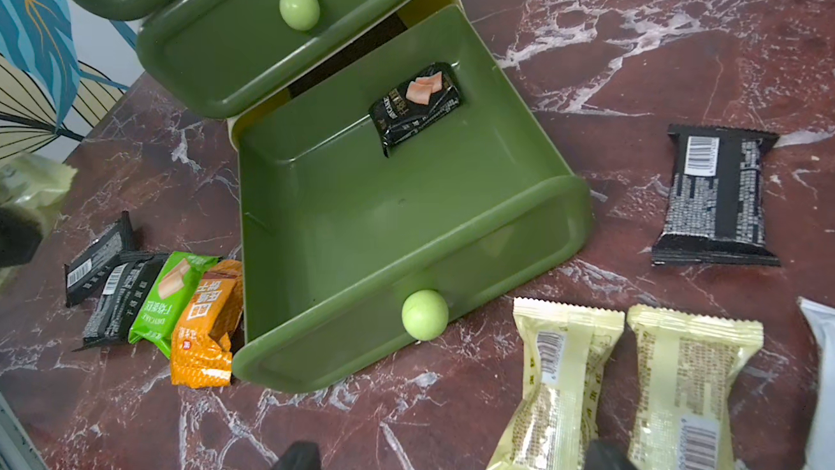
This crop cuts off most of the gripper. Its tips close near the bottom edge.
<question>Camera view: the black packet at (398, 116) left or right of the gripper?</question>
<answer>left</answer>
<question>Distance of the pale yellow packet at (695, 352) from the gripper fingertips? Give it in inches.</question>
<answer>5.5 in</answer>
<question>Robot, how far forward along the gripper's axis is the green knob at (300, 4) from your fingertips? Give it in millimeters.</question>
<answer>228 mm</answer>
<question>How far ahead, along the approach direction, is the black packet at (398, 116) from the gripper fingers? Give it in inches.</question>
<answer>10.3 in</answer>
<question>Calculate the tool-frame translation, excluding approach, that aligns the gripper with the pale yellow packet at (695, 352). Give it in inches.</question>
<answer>4.2 in right / 1.7 in down</answer>
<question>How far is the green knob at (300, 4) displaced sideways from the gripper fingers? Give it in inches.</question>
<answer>3.7 in left</answer>
